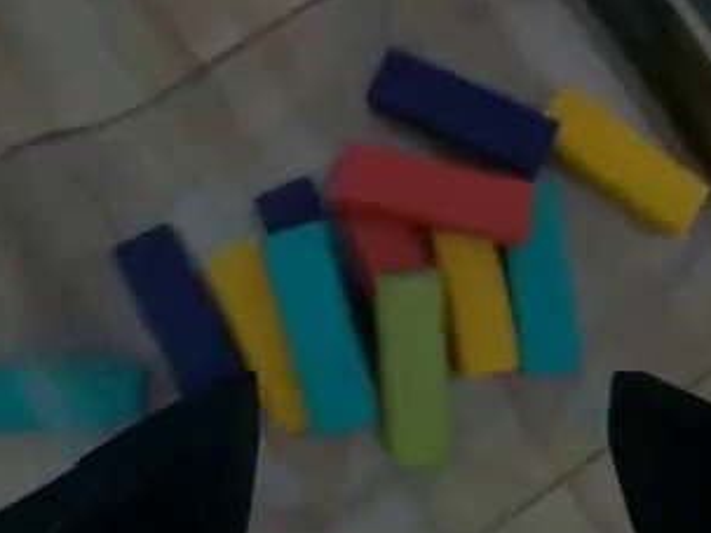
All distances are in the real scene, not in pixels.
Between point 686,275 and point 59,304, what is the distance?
0.855 feet

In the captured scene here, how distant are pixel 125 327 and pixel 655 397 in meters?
0.251

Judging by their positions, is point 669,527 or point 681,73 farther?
point 681,73

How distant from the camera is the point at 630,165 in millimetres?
305

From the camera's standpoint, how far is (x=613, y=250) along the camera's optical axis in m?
0.322

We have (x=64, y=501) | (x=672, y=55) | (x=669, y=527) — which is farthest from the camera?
(x=672, y=55)

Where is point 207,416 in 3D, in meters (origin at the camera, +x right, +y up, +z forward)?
(-0.017, -0.017, 0.088)

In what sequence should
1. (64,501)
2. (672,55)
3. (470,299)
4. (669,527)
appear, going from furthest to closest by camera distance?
(672,55), (470,299), (669,527), (64,501)

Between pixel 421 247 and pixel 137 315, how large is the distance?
0.117m

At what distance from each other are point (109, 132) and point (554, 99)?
18.1 centimetres

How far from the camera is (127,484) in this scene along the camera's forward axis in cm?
7.0

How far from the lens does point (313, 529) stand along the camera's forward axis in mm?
306

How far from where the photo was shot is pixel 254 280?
0.960 ft

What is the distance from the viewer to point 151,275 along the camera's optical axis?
29.0 cm

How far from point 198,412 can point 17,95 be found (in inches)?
10.50

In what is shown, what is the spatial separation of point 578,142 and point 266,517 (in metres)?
0.196

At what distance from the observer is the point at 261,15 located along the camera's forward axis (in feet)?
1.051

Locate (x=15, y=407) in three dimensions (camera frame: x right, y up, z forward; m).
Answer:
(-0.129, -0.053, 0.289)

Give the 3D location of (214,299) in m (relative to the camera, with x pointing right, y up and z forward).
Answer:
(-0.054, -0.013, 0.297)

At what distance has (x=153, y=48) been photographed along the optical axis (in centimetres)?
31.6

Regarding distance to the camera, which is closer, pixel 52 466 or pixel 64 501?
pixel 64 501

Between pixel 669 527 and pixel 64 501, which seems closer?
pixel 64 501

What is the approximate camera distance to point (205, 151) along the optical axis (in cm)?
31.4
